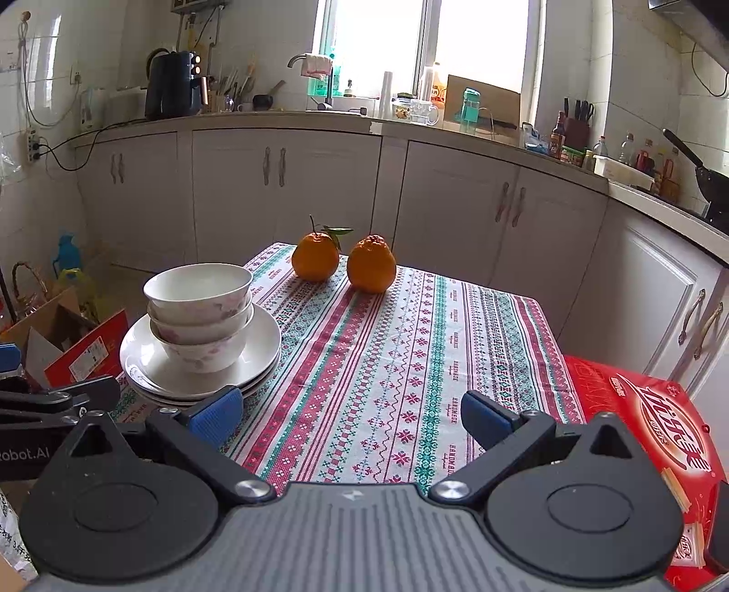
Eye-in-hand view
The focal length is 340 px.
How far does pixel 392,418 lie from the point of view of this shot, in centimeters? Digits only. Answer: 34.2
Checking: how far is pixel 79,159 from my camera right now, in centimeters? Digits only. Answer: 119.5
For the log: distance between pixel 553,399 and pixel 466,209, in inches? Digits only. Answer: 33.6
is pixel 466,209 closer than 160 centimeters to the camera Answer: Yes
